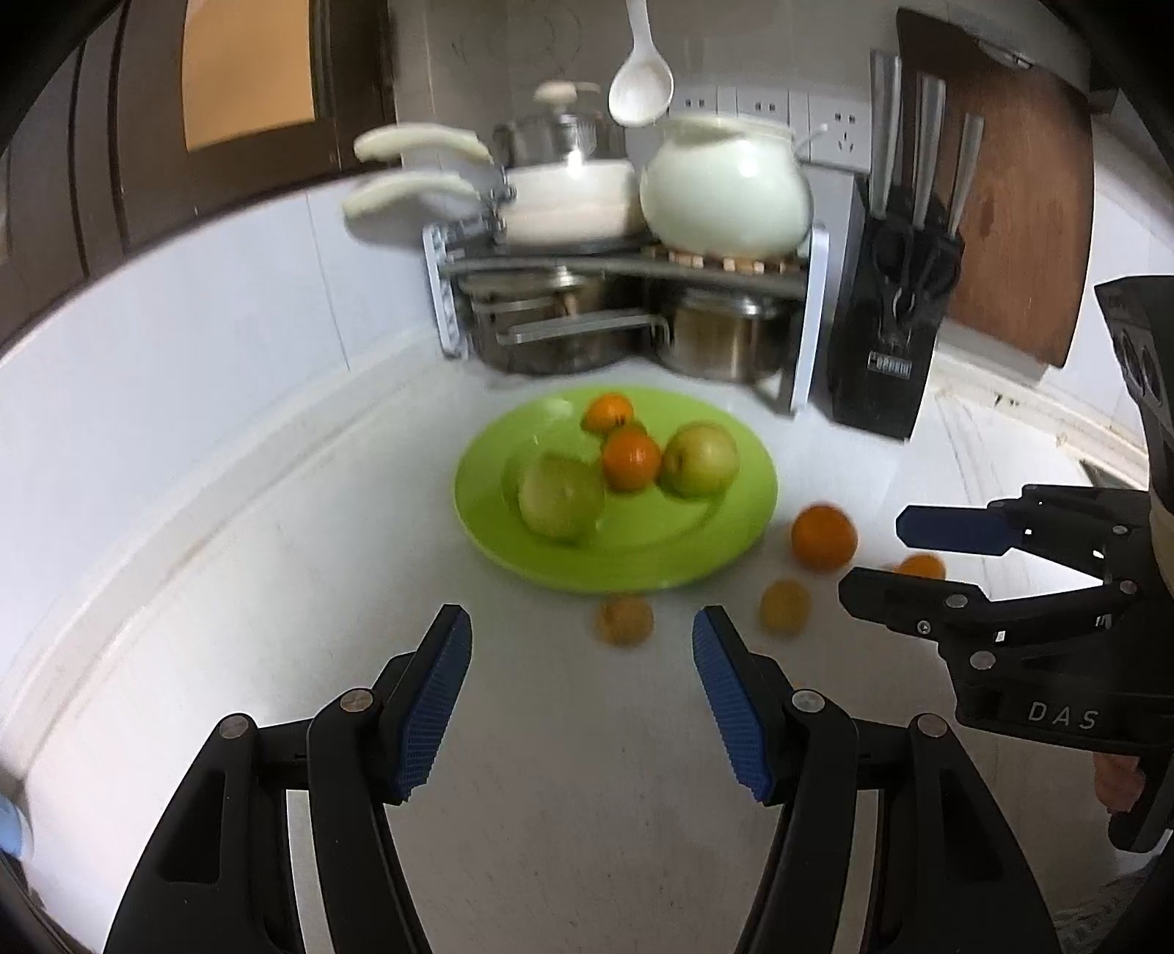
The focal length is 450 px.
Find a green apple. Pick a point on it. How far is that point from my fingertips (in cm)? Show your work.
Where the fingertips would meet: pixel (581, 616), depth ~ 13.1 cm
Green apple: pixel (698, 465), depth ~ 26.8 cm
Forward = object depth - fingertip depth = 26.8 - 13.1 = 13.7 cm
Right of the fingertips ~ 7.1 cm
Down from the fingertips ~ -5.5 cm
Distance = sqrt(forward**2 + right**2 + down**2) = sqrt(13.7**2 + 7.1**2 + (-5.5)**2) = 16.4 cm
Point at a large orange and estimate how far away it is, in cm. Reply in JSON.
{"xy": [821, 531], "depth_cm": 22.9}
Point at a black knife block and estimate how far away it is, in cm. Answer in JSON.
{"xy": [886, 329], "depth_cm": 29.8}
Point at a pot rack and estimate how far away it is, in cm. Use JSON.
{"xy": [458, 246], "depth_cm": 43.8}
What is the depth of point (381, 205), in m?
0.34
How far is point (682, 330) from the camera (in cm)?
41.0
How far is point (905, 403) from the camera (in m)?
0.32
